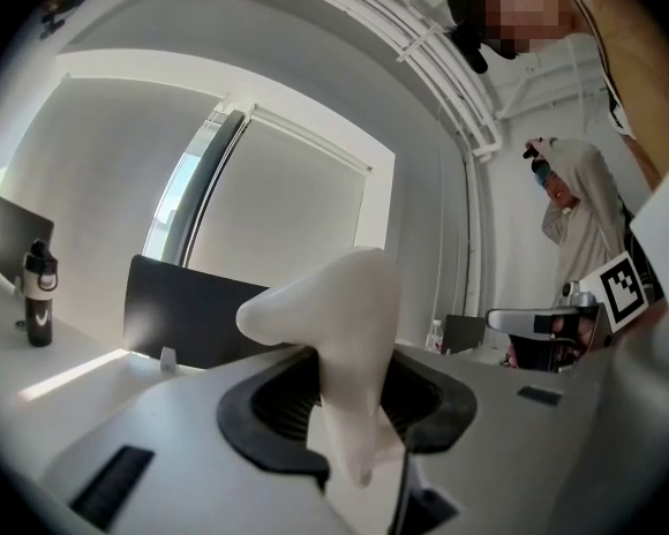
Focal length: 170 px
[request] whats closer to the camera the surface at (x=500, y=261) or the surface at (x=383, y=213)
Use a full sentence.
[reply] Depth-wise, of the surface at (x=500, y=261) and the surface at (x=383, y=213), the nearer is the surface at (x=383, y=213).
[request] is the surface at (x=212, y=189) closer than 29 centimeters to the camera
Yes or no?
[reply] No.
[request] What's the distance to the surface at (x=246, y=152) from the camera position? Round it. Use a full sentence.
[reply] As far as I can tell, the surface at (x=246, y=152) is 63 centimeters from the camera.
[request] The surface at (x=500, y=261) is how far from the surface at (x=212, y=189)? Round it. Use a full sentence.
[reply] The vector from the surface at (x=212, y=189) to the surface at (x=500, y=261) has a length of 231 centimeters.
